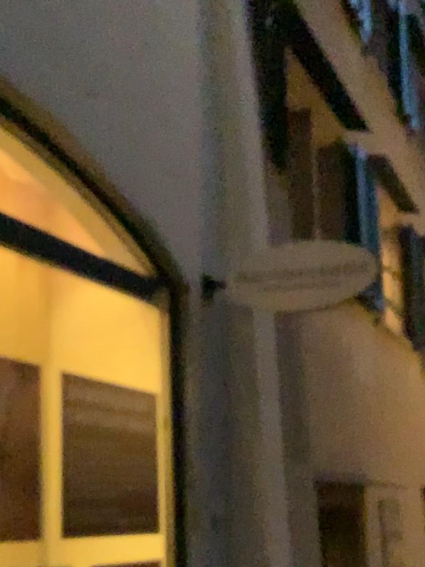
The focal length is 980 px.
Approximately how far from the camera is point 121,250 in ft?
11.4

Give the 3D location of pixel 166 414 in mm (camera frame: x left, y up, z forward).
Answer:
(173, -494, 3673)

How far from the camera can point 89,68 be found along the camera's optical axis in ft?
11.1

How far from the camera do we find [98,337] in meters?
3.96

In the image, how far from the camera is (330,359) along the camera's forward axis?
479 cm

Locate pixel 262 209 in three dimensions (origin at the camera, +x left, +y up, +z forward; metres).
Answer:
(-0.22, 0.32, 4.39)

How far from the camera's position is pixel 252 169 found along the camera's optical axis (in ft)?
14.4

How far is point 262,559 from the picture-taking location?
3938mm

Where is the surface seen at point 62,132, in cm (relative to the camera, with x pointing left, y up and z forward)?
(48, 48, 318)

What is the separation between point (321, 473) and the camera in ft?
14.8

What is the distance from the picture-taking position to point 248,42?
473 cm

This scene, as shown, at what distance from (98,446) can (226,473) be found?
810 mm

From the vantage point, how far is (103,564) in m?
3.09
